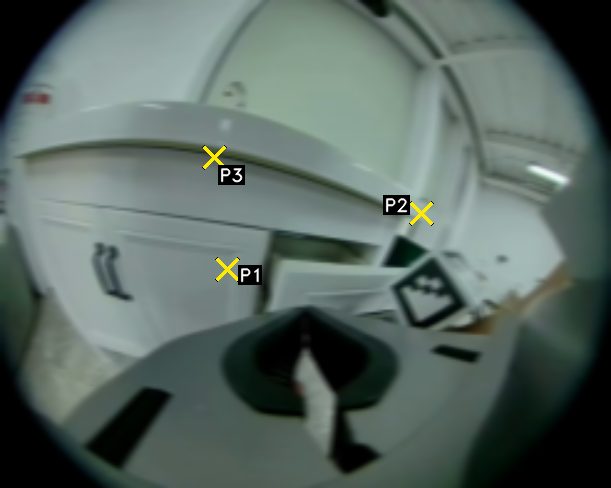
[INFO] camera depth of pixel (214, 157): 15.3 cm.
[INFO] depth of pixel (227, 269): 22.5 cm.
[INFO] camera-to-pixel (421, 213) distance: 30.3 cm.
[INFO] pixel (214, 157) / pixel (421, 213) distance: 44.2 cm.
